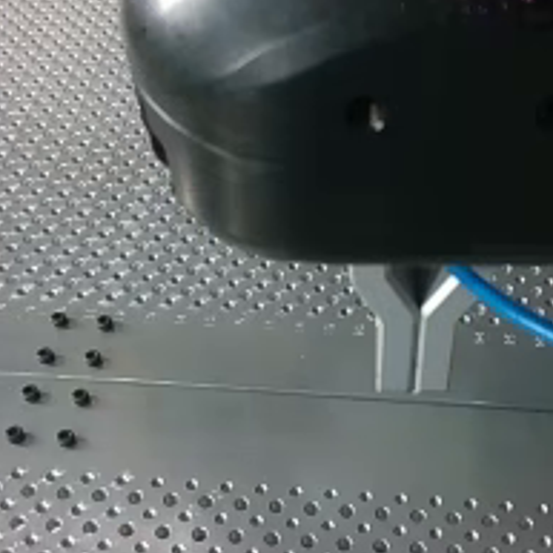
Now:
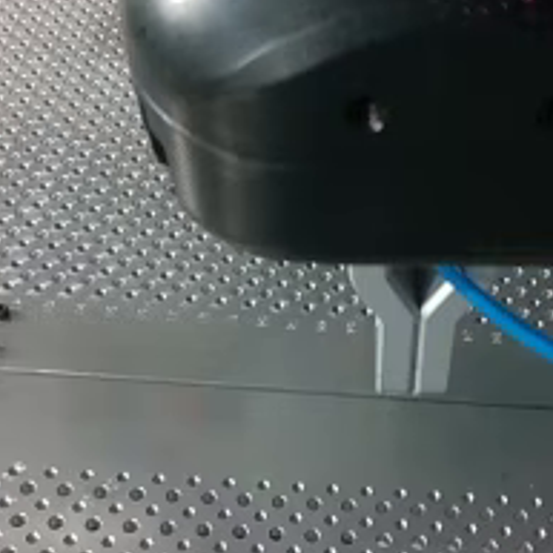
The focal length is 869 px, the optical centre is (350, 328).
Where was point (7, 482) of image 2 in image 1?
[115, 491]
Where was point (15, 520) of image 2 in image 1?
[124, 529]
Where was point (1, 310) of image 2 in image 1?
[105, 322]
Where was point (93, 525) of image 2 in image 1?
[199, 535]
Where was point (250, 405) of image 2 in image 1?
[350, 415]
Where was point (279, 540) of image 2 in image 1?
[384, 552]
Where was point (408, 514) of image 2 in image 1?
[515, 527]
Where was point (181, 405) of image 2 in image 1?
[282, 415]
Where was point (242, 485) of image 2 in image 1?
[344, 496]
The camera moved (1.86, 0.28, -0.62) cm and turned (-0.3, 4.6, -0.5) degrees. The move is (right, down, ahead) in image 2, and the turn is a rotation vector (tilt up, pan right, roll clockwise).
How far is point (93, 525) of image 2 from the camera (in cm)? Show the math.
In image 1: (199, 535)
Lens distortion: small
Corrected for the turn = (199, 535) rotated by (0.3, -4.6, 0.5) degrees = (124, 532)
Shift in x = 124 - 93 = 31 px
Pixels from centre = 124 - 350 = -226 px
Depth = (focal length * move right - pixels from centre * move ahead) / shift = (869 * 1.86 - (-226) * (-0.62)) / 31 = (1616.34 - 140.12) / 31 = 1476.22 / 31 = 47.6 cm
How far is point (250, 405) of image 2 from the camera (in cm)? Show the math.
In image 1: (350, 415)
Lens distortion: small
Corrected for the turn = (350, 415) rotated by (0.3, -4.6, 0.5) degrees = (279, 410)
Shift in x = 279 - 250 = 29 px
Pixels from centre = 279 - 350 = -71 px
Depth = (focal length * move right - pixels from centre * move ahead) / shift = (869 * 1.86 - (-71) * (-0.62)) / 29 = (1616.34 - 44.02) / 29 = 1572.32 / 29 = 54.2 cm
